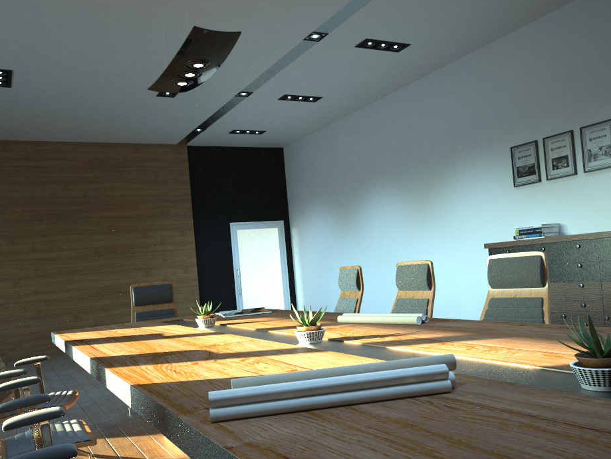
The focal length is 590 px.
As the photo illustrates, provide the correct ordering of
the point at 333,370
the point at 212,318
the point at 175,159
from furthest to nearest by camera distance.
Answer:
the point at 175,159 > the point at 212,318 > the point at 333,370

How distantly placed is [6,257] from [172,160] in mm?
3397

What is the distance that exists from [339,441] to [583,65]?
6.26 m

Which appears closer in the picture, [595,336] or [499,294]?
[595,336]

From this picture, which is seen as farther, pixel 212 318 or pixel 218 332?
pixel 212 318

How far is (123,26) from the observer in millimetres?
6054

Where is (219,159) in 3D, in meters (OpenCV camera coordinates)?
(-1.72, -1.39, 11.93)

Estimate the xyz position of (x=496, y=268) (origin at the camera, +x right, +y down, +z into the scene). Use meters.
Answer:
(1.15, 0.24, 3.54)

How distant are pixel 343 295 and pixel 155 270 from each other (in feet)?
22.3

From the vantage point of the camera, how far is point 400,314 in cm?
315

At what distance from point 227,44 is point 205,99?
514 centimetres

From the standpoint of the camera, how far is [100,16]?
579 cm

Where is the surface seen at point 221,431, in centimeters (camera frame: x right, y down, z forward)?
(-19, 45, 128)

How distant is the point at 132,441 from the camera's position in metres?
4.18

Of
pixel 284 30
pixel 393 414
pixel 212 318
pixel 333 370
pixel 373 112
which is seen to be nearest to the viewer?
pixel 393 414

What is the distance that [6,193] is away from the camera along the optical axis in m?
9.97

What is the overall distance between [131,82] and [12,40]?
175 centimetres

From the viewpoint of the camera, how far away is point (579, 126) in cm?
634

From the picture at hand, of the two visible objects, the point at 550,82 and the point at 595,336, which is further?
the point at 550,82

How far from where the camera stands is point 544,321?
3235mm

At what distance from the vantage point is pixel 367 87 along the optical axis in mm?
8826

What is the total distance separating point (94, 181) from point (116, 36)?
489 centimetres

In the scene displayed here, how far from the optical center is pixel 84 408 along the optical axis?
547 cm
